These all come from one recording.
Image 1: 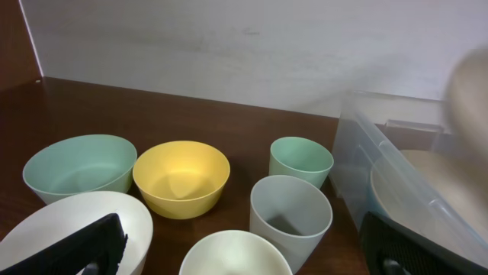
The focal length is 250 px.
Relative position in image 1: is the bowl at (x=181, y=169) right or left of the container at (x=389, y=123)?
left
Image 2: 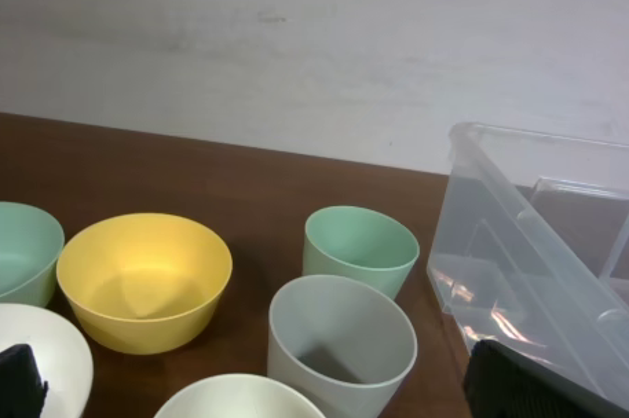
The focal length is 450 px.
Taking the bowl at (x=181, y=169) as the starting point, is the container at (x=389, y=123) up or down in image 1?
up
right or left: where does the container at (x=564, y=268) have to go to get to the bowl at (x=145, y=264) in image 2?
left
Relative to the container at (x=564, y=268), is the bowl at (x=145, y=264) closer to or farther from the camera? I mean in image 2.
farther
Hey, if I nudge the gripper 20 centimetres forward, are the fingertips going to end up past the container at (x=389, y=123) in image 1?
Nope.
